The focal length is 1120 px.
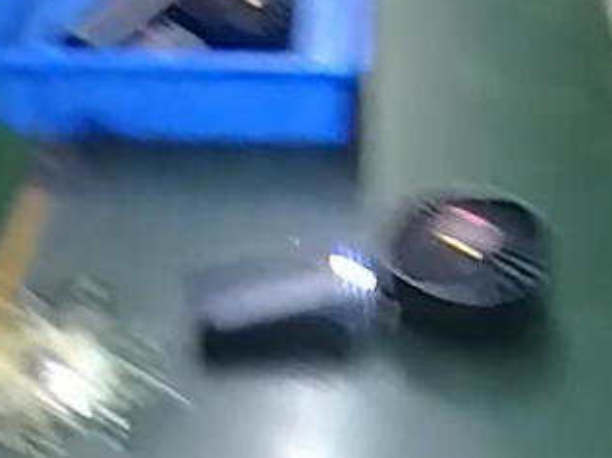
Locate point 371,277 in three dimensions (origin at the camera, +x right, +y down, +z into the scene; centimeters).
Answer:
(3.4, 2.5, 57.4)

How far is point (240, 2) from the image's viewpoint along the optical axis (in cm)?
80.6

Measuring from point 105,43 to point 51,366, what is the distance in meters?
0.272

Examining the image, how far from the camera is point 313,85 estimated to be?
0.706 metres

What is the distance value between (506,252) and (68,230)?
255 millimetres

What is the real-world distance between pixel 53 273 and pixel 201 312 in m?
0.109

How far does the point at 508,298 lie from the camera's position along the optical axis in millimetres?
537

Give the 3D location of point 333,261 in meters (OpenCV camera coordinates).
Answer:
(0.014, 0.017, 0.581)

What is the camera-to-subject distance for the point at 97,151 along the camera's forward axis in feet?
2.389

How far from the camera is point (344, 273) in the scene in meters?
0.578

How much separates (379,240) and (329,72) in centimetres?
15.7

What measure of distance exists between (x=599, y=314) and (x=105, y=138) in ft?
1.100

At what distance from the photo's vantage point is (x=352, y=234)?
1.959ft

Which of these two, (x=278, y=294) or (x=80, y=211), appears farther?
(x=80, y=211)

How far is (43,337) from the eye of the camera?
580 mm

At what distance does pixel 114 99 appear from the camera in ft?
2.380

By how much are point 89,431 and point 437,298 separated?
17.9cm

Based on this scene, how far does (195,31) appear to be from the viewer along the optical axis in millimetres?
772

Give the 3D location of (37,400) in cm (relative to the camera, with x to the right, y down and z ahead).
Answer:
(-12.9, 8.3, 54.3)
